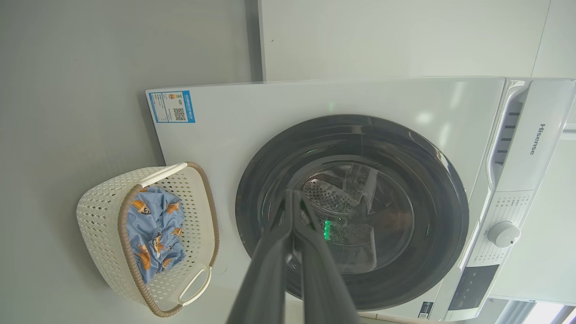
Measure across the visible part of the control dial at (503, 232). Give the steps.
Physical size ≈ 5.3 cm
Endpoints: (494, 243), (512, 223)
Size in the image = √((512 − 494)² + (243 − 223)²) = 27 px
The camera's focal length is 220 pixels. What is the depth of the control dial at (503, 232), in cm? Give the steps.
Distance from the camera = focal length × physical size ÷ size in the image = 220 × 5.3 ÷ 27 = 43.2 cm
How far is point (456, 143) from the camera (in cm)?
38.4
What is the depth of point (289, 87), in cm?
40.9
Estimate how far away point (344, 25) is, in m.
0.844
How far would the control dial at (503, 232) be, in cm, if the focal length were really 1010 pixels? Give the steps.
Distance from the camera = focal length × physical size ÷ size in the image = 1010 × 5.3 ÷ 27 = 198.3 cm
